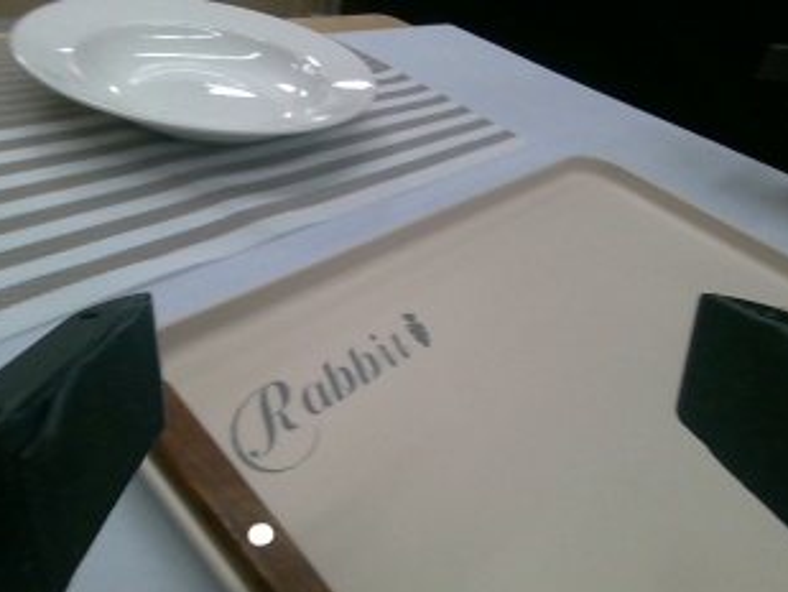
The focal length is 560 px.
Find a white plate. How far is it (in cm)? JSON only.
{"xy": [210, 70], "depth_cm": 39.0}
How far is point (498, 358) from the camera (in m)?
0.239
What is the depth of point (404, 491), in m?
0.181
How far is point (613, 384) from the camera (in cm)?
24.3
